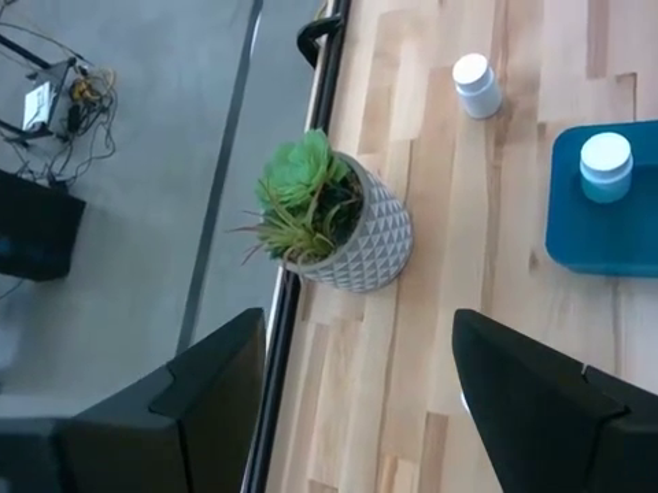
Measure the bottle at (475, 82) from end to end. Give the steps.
Actual size ≈ 7.6 cm
Edge pixels: (464, 55), (489, 116)
Size in the image = √((489 - 464)² + (116 - 55)²) = 66 px
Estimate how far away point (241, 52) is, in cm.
222.2
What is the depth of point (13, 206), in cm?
224.5
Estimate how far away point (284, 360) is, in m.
0.570
